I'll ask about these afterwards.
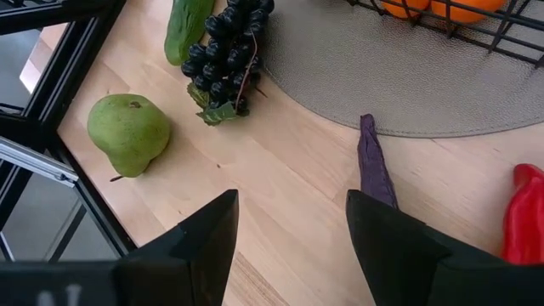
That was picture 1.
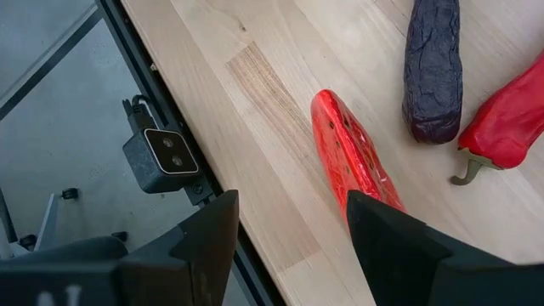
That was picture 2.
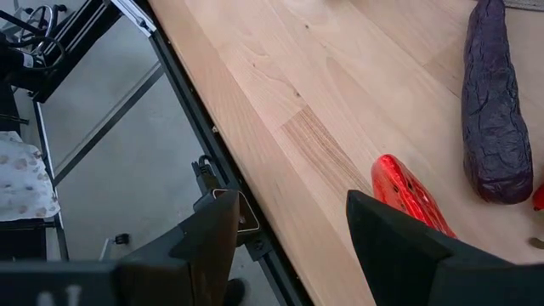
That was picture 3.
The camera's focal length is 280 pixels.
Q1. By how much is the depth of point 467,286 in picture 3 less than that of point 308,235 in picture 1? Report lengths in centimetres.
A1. 19 cm

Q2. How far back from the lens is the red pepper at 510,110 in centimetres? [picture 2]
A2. 16 cm

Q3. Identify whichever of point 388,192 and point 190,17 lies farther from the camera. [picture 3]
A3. point 190,17

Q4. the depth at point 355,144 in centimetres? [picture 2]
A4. 16 cm

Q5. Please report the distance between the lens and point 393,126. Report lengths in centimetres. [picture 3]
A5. 23 cm

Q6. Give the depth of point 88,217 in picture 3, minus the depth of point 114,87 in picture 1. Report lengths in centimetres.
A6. 140 cm

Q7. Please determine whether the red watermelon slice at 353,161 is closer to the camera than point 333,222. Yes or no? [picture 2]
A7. yes

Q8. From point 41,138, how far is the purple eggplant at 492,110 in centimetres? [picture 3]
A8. 302 cm

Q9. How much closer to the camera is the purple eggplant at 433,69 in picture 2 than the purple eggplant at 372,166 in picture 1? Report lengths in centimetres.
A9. 3 cm

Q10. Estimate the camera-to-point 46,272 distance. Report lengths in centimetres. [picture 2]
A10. 3 cm

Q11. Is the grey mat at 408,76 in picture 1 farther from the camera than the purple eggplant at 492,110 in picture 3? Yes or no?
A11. yes

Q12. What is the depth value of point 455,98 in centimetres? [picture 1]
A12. 20 cm

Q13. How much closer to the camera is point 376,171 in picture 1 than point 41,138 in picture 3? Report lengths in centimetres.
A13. 214 cm

